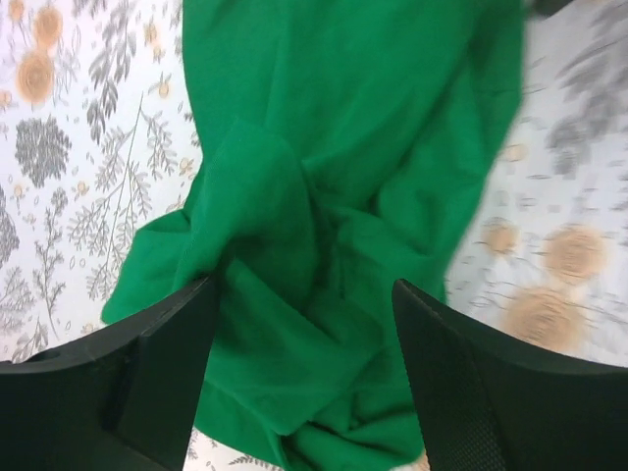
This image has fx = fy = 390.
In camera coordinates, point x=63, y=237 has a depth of 0.32 m.
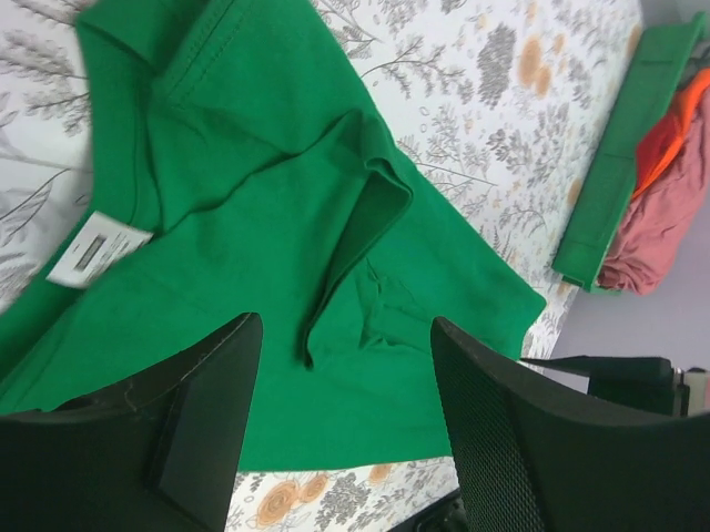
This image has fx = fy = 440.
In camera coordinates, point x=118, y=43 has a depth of 0.15 m.
